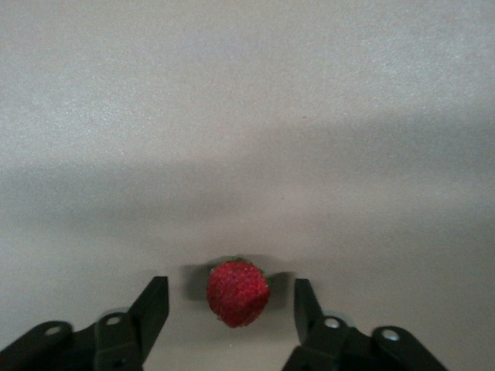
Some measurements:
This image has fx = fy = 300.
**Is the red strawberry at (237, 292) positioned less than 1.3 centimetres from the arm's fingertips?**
no

